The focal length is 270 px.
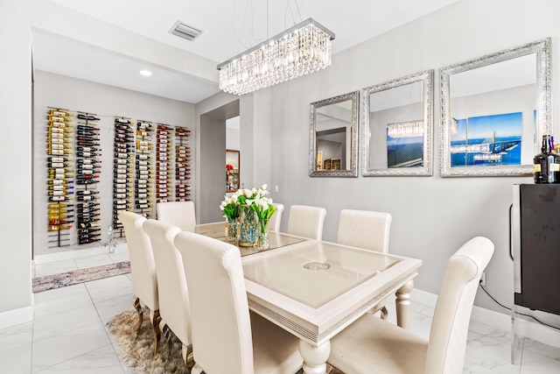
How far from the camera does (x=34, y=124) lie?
400 centimetres

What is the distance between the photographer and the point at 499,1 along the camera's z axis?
221cm

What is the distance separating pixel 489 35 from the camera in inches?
89.0

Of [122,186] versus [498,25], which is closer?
[498,25]

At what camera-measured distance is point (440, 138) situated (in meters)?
2.54

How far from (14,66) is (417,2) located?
3646 mm

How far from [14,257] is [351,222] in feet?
9.63

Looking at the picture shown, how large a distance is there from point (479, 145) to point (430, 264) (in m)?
1.20

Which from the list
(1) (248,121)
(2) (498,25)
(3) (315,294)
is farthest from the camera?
(1) (248,121)

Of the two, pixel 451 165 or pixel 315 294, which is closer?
pixel 315 294

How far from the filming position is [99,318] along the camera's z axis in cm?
241

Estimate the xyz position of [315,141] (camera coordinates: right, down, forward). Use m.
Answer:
(0.48, -0.62, 3.64)

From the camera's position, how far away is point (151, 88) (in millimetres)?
4824

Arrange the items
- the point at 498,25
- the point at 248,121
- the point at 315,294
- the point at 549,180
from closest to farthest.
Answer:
the point at 315,294, the point at 549,180, the point at 498,25, the point at 248,121

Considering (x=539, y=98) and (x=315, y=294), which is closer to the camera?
(x=315, y=294)

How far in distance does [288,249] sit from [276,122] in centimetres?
275

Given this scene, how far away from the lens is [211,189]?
19.5 feet

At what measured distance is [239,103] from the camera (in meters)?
4.66

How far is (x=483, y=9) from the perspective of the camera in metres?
2.29

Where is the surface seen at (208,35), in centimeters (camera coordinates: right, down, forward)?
(-82, -174, 307)

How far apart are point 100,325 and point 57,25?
280cm

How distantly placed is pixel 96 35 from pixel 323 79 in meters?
2.61

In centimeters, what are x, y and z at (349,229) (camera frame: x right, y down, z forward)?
(58, 35, 224)
